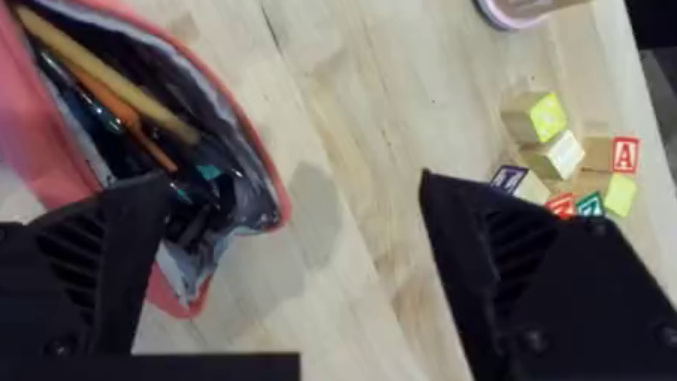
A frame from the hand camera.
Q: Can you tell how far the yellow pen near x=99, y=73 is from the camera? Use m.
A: 0.266 meters.
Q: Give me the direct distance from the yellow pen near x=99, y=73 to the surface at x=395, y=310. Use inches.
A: 10.7 inches.
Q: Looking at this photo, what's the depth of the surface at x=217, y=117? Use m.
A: 0.255 meters.
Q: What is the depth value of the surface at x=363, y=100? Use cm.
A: 38.8 centimeters.
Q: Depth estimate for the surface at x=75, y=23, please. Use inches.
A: 10.3 inches.
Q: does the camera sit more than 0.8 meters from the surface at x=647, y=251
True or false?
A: False.
